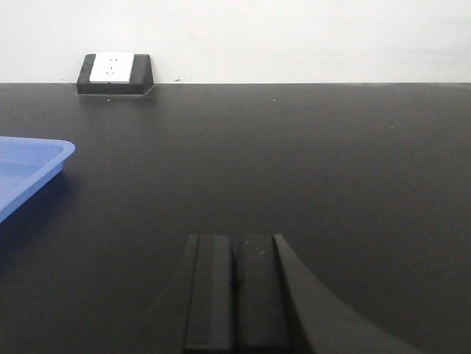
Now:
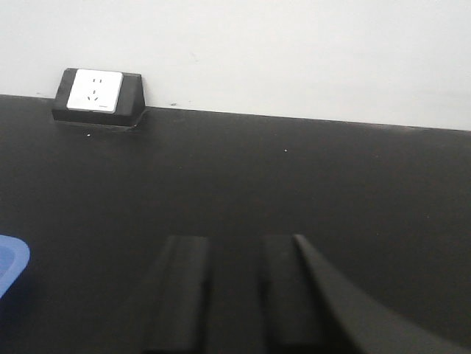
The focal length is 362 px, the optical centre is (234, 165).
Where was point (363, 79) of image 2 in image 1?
[335, 43]
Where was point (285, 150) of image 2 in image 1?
[274, 99]
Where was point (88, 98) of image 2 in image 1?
[107, 73]
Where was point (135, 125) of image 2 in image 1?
[147, 93]
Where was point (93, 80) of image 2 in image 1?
[110, 60]
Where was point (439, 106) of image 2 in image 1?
[402, 62]
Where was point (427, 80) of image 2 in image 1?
[389, 40]
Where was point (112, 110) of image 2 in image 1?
[127, 81]
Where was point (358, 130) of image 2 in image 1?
[336, 86]
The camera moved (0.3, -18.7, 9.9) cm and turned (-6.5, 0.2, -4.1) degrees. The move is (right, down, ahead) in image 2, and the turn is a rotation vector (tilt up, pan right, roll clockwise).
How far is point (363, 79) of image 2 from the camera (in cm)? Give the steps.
Same point in image 1: (335, 43)
Lens distortion: small
Without the rotation = (335, 43) rotated by (6.5, -0.2, 4.1) degrees = (349, 3)
Parallax in y = 3 - 79 = -76 px
Pixels from centre = 3 - 165 = -162 px
Depth = (focal length × move down - pixels from centre × move ahead) / parallax = (362 × (-18.7) - (-162) × 9.9) / (-76) = (-6769.4 - (-1603.8)) / (-76) = -5165.6 / (-76) = 68.0 cm
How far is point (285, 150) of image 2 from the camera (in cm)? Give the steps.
Same point in image 1: (274, 99)
Lens distortion: small
Without the rotation = (274, 99) rotated by (6.5, -0.2, 4.1) degrees = (280, 59)
Parallax in y = 59 - 150 = -91 px
Pixels from centre = 59 - 165 = -106 px
Depth = (focal length × move down - pixels from centre × move ahead) / parallax = (362 × (-18.7) - (-106) × 9.9) / (-91) = (-6769.4 - (-1049.4)) / (-91) = -5720 / (-91) = 62.9 cm
